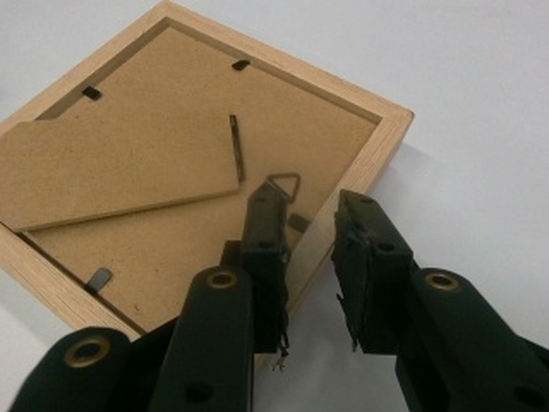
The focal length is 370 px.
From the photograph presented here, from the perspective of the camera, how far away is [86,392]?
0.160 feet

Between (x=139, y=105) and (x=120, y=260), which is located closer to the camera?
(x=120, y=260)

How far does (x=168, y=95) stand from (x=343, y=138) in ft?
0.22

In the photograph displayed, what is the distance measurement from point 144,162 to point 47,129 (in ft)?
0.12

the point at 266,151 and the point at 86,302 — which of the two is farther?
the point at 266,151

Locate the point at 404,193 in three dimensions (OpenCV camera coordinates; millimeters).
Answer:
(53, -5, 152)

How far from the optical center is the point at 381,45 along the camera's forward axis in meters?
0.19

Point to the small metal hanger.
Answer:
(282,182)

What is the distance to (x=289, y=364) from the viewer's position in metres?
0.12

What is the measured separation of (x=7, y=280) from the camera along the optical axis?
0.13 m

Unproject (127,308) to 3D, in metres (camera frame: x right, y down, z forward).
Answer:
(-0.040, 0.028, 0.102)

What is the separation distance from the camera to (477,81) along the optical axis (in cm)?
18.2

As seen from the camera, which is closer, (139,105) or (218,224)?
(218,224)

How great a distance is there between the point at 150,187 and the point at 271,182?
38 millimetres

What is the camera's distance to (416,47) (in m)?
0.19

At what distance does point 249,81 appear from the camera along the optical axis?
0.470 feet

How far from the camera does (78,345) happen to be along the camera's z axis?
5.7cm

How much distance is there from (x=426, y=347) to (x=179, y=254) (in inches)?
2.84

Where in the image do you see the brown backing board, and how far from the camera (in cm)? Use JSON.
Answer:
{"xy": [193, 155], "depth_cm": 12.2}
